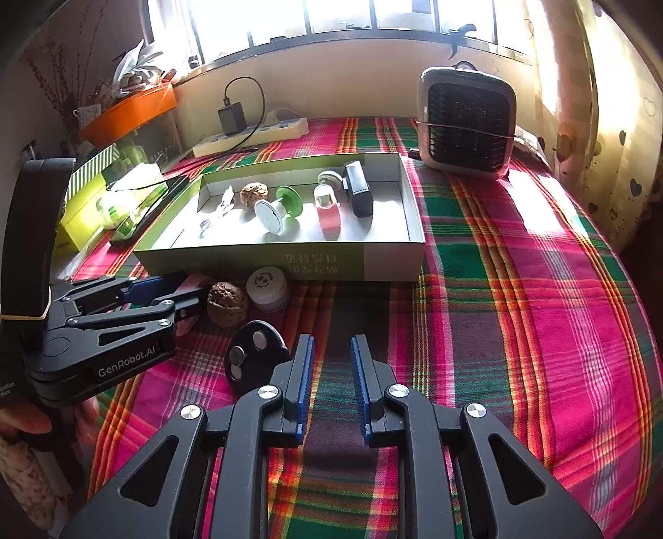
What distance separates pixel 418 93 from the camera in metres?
0.226

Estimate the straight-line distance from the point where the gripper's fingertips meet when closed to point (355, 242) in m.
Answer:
0.063

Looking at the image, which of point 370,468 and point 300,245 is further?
point 300,245

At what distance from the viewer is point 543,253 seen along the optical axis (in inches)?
6.77

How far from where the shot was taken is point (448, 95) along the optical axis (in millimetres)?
199

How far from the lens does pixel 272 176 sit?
273 mm

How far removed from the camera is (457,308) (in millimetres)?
153

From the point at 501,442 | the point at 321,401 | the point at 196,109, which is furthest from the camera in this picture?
the point at 196,109

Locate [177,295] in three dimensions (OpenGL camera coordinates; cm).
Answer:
(-9.8, -1.1, -14.3)

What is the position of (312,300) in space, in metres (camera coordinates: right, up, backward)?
(-0.011, -0.015, -0.172)

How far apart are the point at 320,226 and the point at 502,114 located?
0.236 m

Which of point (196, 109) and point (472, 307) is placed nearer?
point (472, 307)

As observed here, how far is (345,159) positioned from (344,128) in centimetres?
25.1

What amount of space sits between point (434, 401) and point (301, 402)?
8.2cm

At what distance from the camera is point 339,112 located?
1.626 ft

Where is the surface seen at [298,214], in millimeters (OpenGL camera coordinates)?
(-28, 58, -228)

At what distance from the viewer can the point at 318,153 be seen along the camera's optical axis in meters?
0.345

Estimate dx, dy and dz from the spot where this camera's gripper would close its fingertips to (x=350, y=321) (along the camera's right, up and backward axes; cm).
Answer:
(1.2, 0.9, -2.9)

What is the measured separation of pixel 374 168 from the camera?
254 millimetres

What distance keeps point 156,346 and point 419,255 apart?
156mm

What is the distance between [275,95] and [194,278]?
20.46 inches

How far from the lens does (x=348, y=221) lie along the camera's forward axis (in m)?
0.223

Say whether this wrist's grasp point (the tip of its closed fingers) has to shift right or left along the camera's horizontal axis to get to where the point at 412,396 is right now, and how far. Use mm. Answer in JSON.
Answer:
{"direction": "right", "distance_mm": 26}

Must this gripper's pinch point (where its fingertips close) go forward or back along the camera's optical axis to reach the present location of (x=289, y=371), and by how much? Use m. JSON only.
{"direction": "back", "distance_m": 0.038}

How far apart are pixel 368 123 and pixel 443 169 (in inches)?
10.54

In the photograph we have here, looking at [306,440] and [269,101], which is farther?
[269,101]

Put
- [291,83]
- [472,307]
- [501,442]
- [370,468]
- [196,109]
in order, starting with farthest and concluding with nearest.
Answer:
[196,109] > [291,83] > [472,307] > [370,468] > [501,442]
